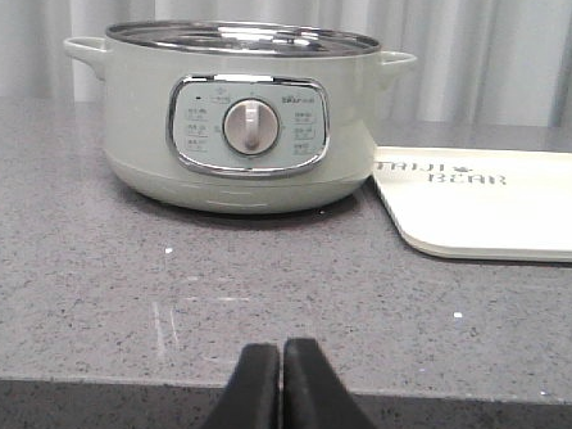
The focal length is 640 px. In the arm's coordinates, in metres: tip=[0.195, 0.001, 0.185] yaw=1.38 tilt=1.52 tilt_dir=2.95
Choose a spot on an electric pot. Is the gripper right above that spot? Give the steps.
Electric pot: at (246, 118)
Where the gripper would land: below the picture
Error right in the picture ≈ -0.014 m
Error up in the picture ≈ 0.334 m
Picture right, in the arm's axes = (cos(yaw), sin(yaw)) = (cos(1.38), sin(1.38)) = (0.190, 0.982)
Picture up, in the arm's axes = (-sin(yaw), cos(yaw)) = (-0.982, 0.190)
Move = error right × picture right + error up × picture up = -0.014 × (0.190, 0.982) + 0.334 × (-0.982, 0.190) = (-0.331, 0.050) m
New position = tip + move = (0.195, 0.001) + (-0.331, 0.050) = (-0.136, 0.051) m
Length of the move = √((-0.331)² + 0.050²) = 0.335 m
Lined up (within 0.02 m)? 0.335 ≥ 0.02, so no
